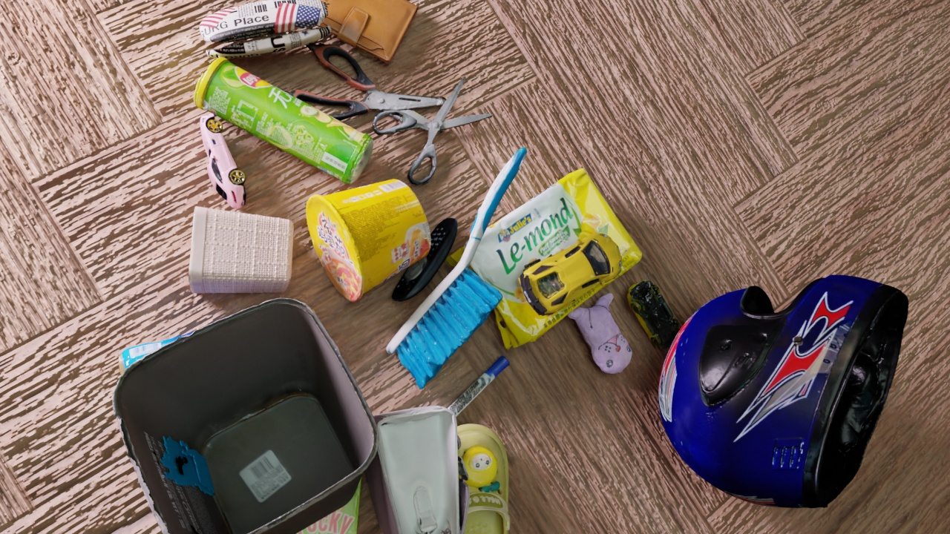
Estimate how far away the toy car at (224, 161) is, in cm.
84.4
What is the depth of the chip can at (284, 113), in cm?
86.9
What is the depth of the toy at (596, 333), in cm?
94.5
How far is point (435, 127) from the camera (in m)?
0.937
